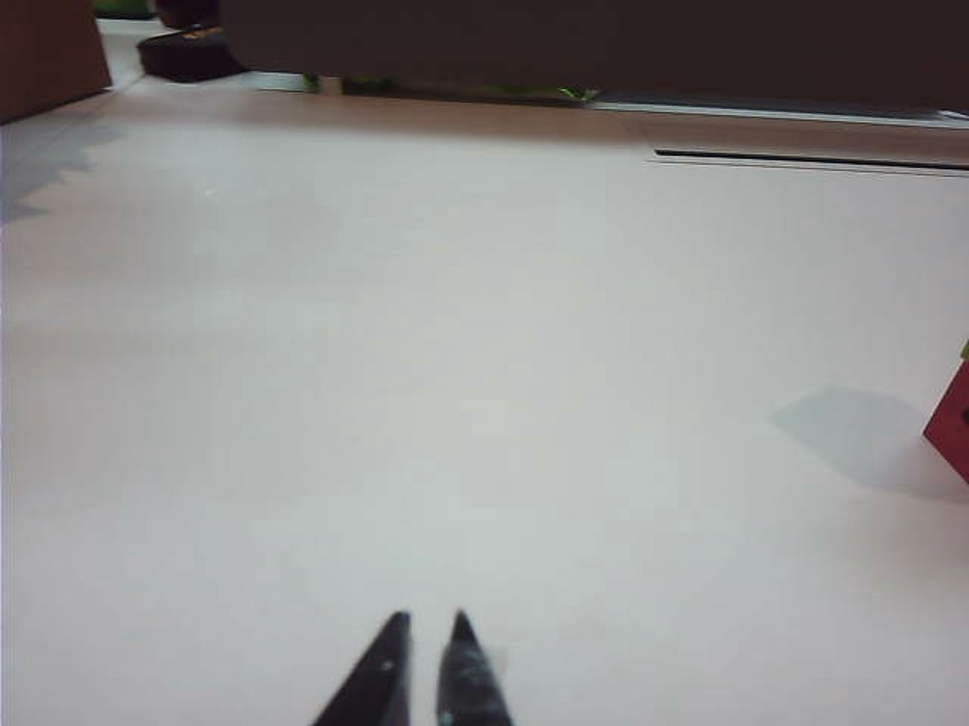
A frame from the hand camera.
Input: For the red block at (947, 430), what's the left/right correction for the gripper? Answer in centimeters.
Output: 21.5 right
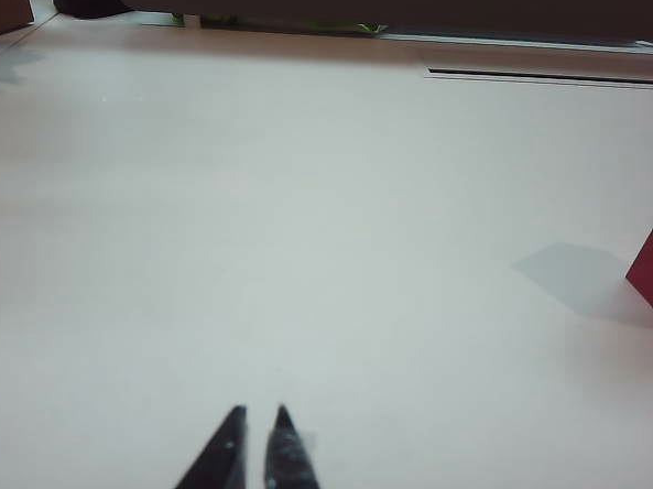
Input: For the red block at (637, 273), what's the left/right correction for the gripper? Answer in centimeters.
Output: 21.7 right
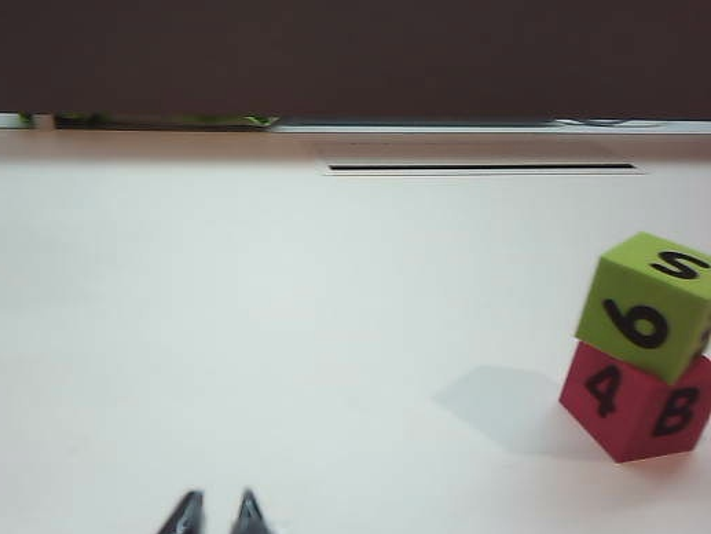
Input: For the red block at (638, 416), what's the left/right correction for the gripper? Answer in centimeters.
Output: 18.4 right
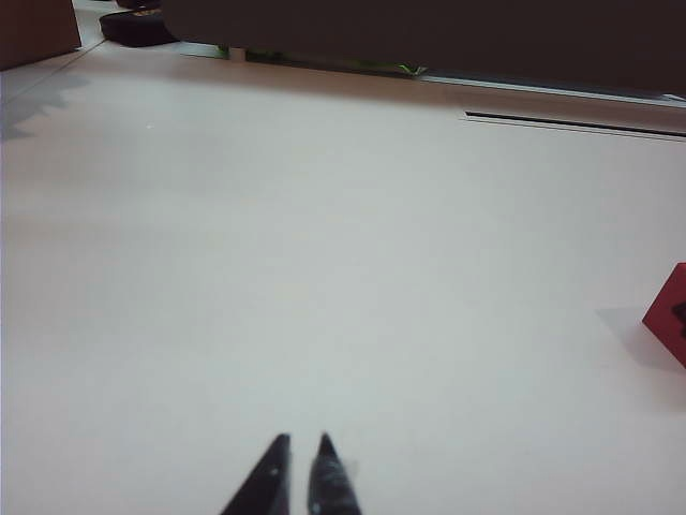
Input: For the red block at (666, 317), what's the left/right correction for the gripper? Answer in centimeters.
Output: 21.2 right
